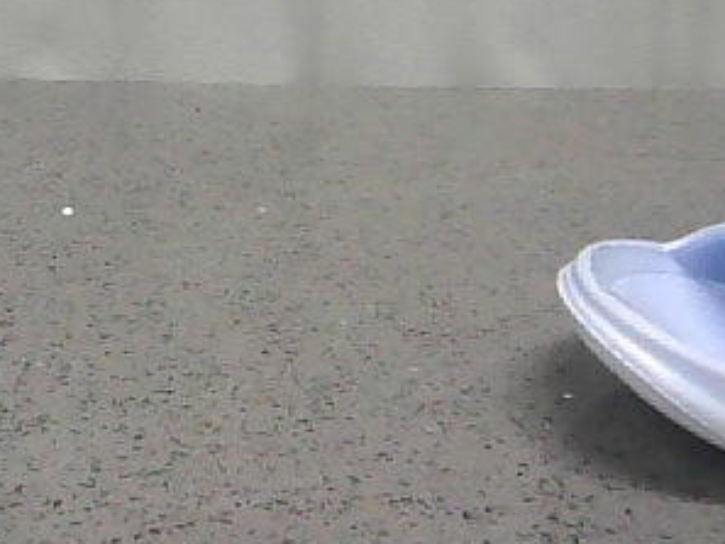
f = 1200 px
1. Point (184, 101) to point (216, 303), how far? Report lengths in mm. Answer in a sentence.
Point (216, 303) lies at a distance from point (184, 101) of about 237 millimeters.
2. Point (74, 232) and point (74, 91): distance? Report lengths in mm. Answer in a sentence.
Point (74, 232) and point (74, 91) are 195 millimeters apart.
3. What distance separates point (347, 491) from point (155, 386)? Report lengths in mm. Answer in a sentence.
Measured in 3D, the distance from point (347, 491) to point (155, 386) is 71 millimeters.
4. How far is point (74, 91) from me, looking through this camera? Report lengths in mm. Answer in a sentence.
Point (74, 91) sits 602 millimeters from the camera.
5. point (155, 386) vs point (240, 3), which is further away
Answer in a sentence.
Between point (155, 386) and point (240, 3), the one lying at greater depth is point (240, 3).
